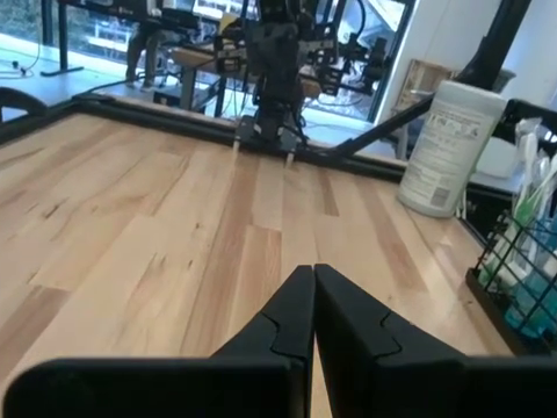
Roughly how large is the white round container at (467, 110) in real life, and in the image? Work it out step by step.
Real span ≈ 21.1 cm
Edges: (422, 213), (475, 88)
Apparent span = √((475 - 422)² + (213 - 88)²) = 136 px
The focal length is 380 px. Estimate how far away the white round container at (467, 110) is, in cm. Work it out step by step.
Depth = focal length × real span / apparent span = 380 × 21.1 / 136 = 59.0 cm
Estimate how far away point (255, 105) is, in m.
0.723
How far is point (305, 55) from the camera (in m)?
0.557
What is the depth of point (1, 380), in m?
0.234
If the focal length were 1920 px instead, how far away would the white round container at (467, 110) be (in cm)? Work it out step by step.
Depth = focal length × real span / apparent span = 1920 × 21.1 / 136 = 297.9 cm
